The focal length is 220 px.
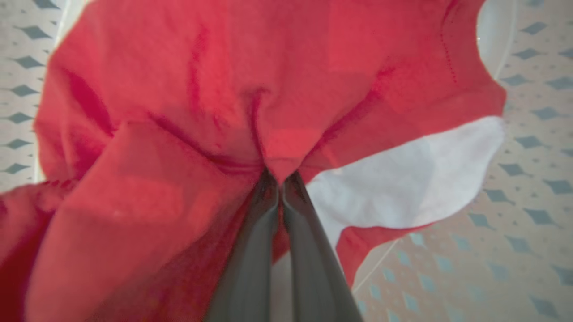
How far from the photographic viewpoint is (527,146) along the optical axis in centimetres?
8.3

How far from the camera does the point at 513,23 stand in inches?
3.40

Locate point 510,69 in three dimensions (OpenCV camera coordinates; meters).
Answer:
(0.099, -0.038, 0.091)

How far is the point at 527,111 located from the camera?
0.276 feet

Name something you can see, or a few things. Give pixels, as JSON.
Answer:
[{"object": "clothing", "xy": [202, 99]}]

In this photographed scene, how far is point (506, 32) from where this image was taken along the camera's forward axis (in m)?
0.089

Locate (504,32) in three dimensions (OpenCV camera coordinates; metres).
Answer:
(0.096, -0.053, 0.090)

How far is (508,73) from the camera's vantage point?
0.092 m

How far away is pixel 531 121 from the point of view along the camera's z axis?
82 millimetres

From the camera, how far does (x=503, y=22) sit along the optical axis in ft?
0.292

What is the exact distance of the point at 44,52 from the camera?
0.087 meters
